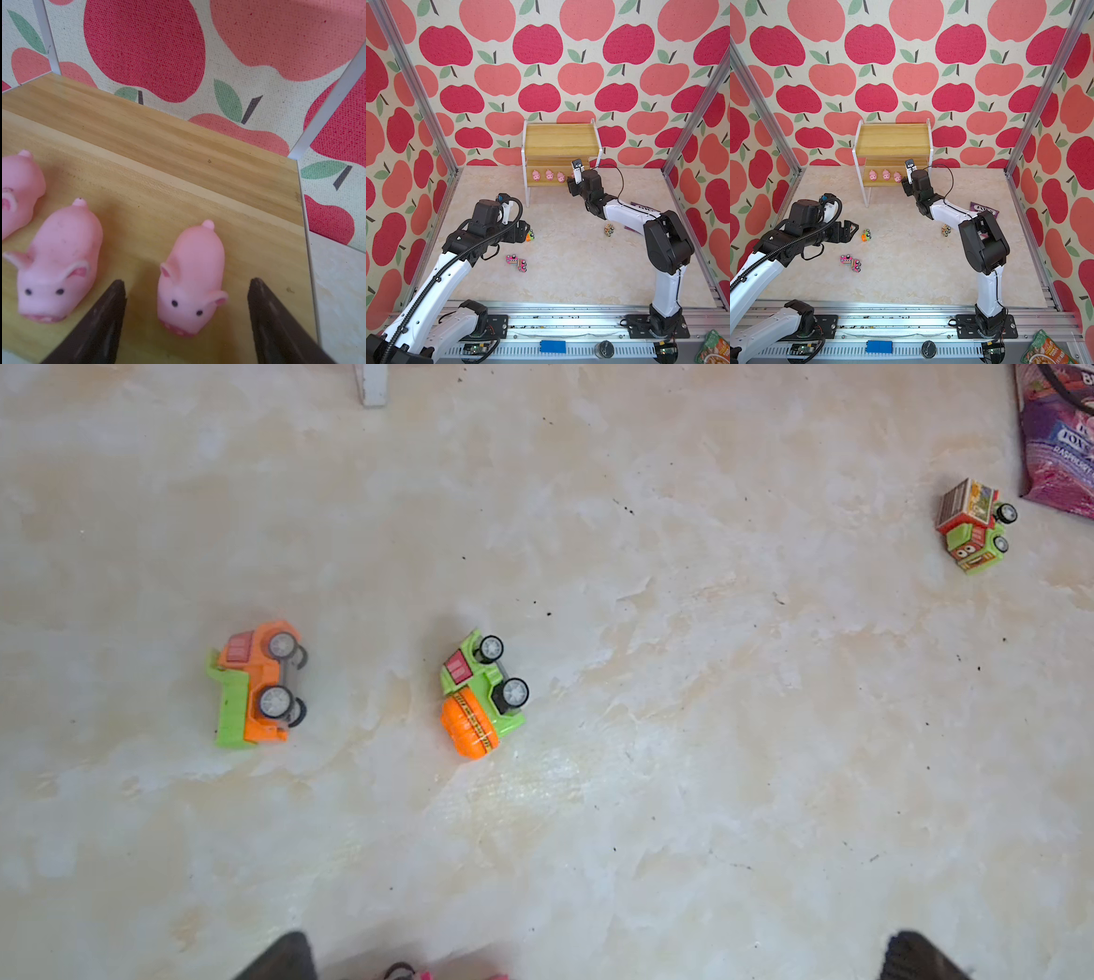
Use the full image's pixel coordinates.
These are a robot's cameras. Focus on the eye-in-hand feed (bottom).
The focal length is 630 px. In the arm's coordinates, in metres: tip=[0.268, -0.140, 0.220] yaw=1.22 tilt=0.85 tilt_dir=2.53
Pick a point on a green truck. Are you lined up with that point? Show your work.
Green truck: pixel (481, 693)
Spot straight below the gripper: (466, 883)
Error right in the image ≈ 0.001 m
Error up in the image ≈ 0.077 m
Image right, in the arm's axes = (cos(yaw), sin(yaw)) = (cos(1.22), sin(1.22)) = (0.344, 0.939)
Image up, in the arm's axes = (-sin(yaw), cos(yaw)) = (-0.939, 0.344)
Move = error right × image right + error up × image up = 0.001 × (0.344, 0.939) + 0.077 × (-0.939, 0.344) = (-0.072, 0.027) m
Target = tip + move = (0.268, -0.140) + (-0.072, 0.027) = (0.196, -0.113) m
Length of the move = √((-0.072)² + 0.027²) = 0.077 m
Lined up (within 0.02 m)? 0.077 ≥ 0.02, so no
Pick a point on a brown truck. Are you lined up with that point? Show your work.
Brown truck: pixel (975, 528)
Spot straight below the gripper: (466, 883)
Error right in the image ≈ 0.318 m
Error up in the image ≈ 0.197 m
Image right, in the arm's axes = (cos(yaw), sin(yaw)) = (cos(1.22), sin(1.22)) = (0.344, 0.939)
Image up, in the arm's axes = (-sin(yaw), cos(yaw)) = (-0.939, 0.344)
Move = error right × image right + error up × image up = 0.318 × (0.344, 0.939) + 0.197 × (-0.939, 0.344) = (-0.076, 0.366) m
Target = tip + move = (0.268, -0.140) + (-0.076, 0.366) = (0.192, 0.226) m
Length of the move = √((-0.076)² + 0.366²) = 0.374 m
Lined up (within 0.02 m)? 0.374 ≥ 0.02, so no
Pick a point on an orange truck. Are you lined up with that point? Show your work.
Orange truck: pixel (257, 684)
Spot straight below the gripper: (466, 883)
Error right in the image ≈ -0.091 m
Error up in the image ≈ 0.075 m
Image right, in the arm's axes = (cos(yaw), sin(yaw)) = (cos(1.22), sin(1.22)) = (0.344, 0.939)
Image up, in the arm's axes = (-sin(yaw), cos(yaw)) = (-0.939, 0.344)
Move = error right × image right + error up × image up = -0.091 × (0.344, 0.939) + 0.075 × (-0.939, 0.344) = (-0.102, -0.060) m
Target = tip + move = (0.268, -0.140) + (-0.102, -0.060) = (0.166, -0.200) m
Length of the move = √((-0.102)² + (-0.060)²) = 0.118 m
Lined up (within 0.02 m)? 0.118 ≥ 0.02, so no
